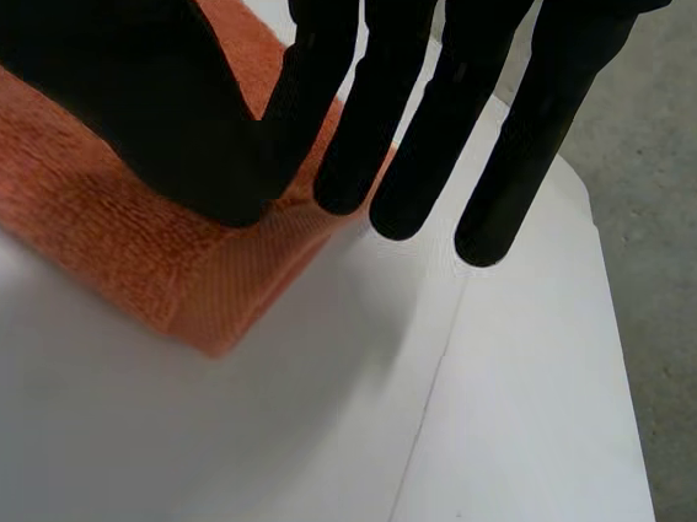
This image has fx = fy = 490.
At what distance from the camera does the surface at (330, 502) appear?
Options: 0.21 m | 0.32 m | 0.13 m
0.13 m

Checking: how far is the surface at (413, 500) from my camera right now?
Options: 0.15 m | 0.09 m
0.15 m

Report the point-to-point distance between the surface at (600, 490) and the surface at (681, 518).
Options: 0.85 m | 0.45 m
0.85 m

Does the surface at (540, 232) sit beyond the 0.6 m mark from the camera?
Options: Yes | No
No

